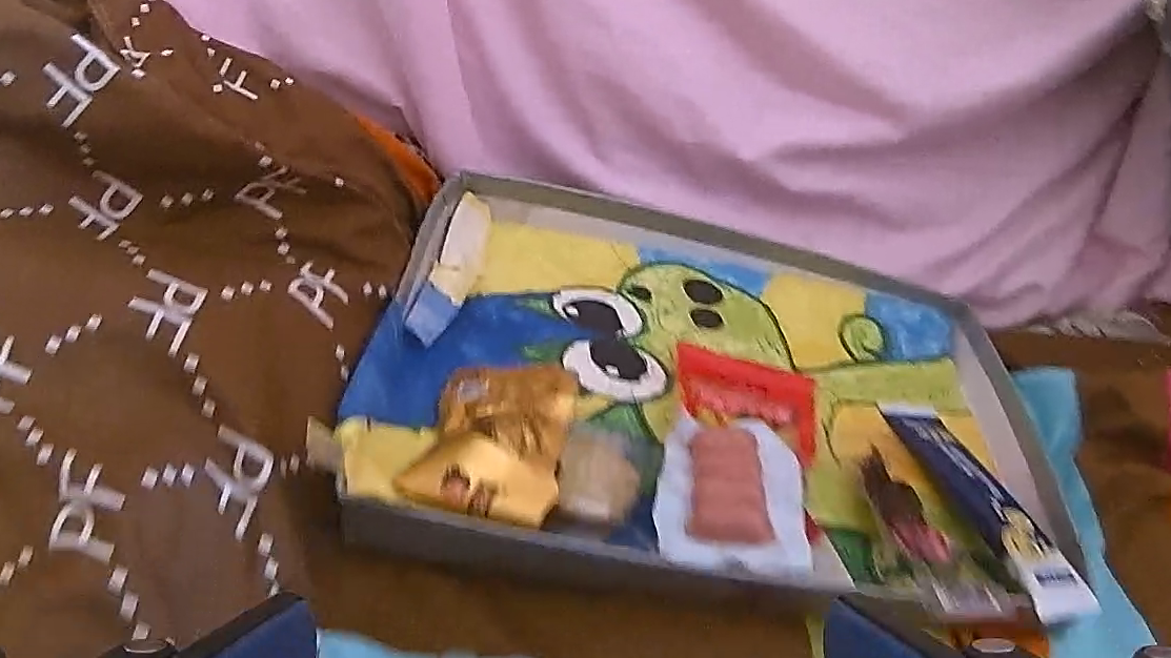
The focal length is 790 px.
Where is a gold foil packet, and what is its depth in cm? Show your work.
Location: (476, 476)
Edges: (418, 460), (558, 495)
Apparent size = sqrt((558 - 418)^2 + (495 - 460)^2) = 144 px
Physical size ≈ 5.7 cm
Distance = focal length * physical size / apparent size = 790 * 5.7 / 144 = 31.3 cm
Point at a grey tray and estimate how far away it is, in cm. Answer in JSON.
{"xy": [540, 557], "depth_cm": 29.0}
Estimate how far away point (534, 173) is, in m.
0.477
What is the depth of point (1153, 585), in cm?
33.6
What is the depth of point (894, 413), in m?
0.428
